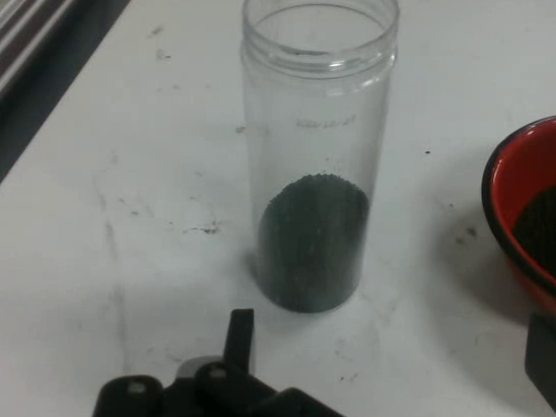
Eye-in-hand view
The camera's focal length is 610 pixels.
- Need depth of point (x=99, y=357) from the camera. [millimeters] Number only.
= 340
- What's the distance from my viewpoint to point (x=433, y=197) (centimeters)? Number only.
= 41.4
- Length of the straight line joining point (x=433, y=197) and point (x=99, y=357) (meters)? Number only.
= 0.234
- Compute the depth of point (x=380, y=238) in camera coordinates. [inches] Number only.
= 15.4
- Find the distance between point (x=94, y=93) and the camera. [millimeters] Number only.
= 492
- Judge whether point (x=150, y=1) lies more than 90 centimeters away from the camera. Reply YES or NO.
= NO
